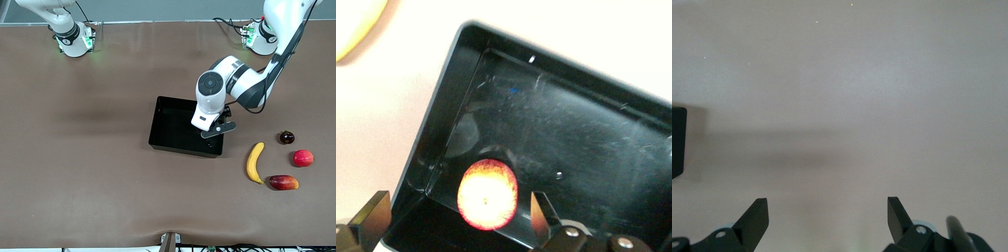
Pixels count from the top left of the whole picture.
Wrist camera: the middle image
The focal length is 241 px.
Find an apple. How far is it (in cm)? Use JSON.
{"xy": [487, 195], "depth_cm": 25.7}
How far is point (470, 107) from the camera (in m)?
0.312
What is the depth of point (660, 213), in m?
0.287
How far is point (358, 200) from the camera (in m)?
0.366
